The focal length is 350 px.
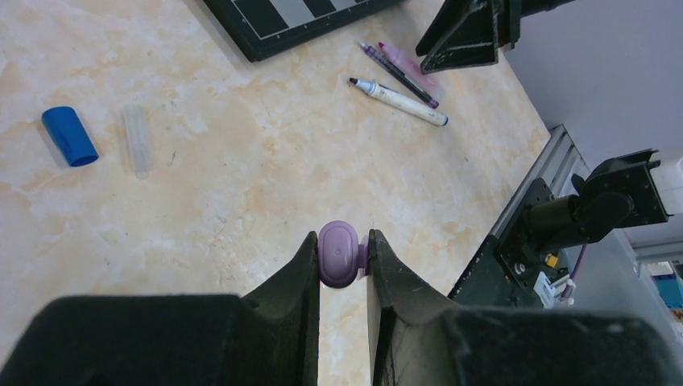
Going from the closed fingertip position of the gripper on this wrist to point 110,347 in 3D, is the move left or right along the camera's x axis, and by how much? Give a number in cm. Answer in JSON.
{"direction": "left", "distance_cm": 2.1}

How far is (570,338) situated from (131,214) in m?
0.228

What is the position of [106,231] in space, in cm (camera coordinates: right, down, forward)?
(-13.6, 2.2, 19.5)

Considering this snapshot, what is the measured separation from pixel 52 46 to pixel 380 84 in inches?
10.30

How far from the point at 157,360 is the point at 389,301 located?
57 millimetres

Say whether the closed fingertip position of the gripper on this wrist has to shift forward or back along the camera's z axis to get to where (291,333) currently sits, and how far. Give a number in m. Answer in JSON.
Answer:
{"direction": "back", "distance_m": 0.087}

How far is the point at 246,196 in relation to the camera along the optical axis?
25.1 cm

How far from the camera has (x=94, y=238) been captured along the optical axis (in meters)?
0.191

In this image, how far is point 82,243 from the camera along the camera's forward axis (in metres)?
0.187

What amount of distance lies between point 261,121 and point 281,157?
0.106 ft

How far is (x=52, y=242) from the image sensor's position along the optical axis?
18.0 cm

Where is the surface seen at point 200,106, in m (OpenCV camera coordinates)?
(-0.107, -0.063, 0.251)

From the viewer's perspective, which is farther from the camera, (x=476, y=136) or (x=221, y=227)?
(x=476, y=136)

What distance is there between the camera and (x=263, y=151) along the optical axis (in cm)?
27.1

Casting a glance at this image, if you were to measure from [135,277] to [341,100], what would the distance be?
0.229m

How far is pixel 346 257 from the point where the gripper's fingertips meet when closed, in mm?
32

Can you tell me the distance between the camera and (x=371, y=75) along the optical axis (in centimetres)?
37.6

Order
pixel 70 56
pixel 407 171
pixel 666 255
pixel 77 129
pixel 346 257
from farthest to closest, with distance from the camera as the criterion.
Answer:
1. pixel 666 255
2. pixel 407 171
3. pixel 70 56
4. pixel 77 129
5. pixel 346 257

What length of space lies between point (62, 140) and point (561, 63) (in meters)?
0.722

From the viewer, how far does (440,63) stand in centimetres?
38.6

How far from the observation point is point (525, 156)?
539 mm

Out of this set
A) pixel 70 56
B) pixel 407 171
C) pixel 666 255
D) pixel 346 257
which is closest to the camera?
pixel 346 257

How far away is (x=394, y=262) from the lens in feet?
0.355

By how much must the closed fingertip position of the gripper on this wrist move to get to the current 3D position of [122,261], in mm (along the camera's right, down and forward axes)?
(-127, 20, 46)

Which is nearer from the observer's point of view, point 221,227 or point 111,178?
point 111,178

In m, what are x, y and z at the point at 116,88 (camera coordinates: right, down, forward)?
(-0.148, -0.067, 0.221)

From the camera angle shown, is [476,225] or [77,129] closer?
[77,129]
